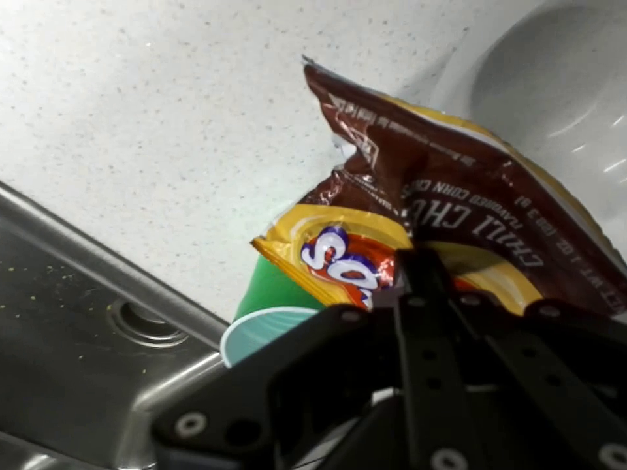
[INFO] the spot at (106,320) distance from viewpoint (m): 0.60
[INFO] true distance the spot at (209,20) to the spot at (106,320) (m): 0.43
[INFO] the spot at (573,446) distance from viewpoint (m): 0.07
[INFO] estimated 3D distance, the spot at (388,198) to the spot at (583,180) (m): 0.25
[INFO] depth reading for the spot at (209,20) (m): 0.29
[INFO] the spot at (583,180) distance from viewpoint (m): 0.34
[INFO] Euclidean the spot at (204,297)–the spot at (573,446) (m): 0.41
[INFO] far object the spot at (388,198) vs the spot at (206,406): spot at (388,198)
